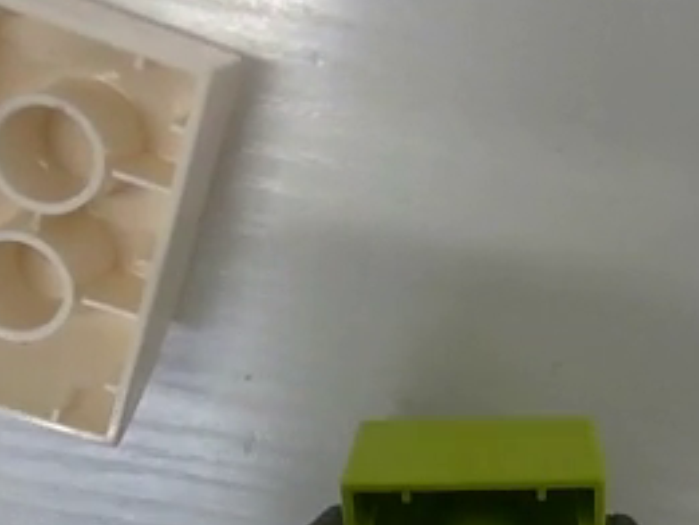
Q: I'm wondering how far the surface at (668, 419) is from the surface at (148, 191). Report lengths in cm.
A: ~7.8 cm.
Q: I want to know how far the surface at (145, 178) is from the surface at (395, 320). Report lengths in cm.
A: ~4.0 cm.
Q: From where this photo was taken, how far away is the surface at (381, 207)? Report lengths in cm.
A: ~14.5 cm.
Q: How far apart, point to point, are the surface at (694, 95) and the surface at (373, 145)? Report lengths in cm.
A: ~4.3 cm.
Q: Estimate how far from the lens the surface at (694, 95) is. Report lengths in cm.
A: ~13.9 cm.
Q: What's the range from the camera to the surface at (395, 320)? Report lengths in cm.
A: ~14.9 cm.
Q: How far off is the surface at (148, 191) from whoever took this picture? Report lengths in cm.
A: ~13.3 cm.
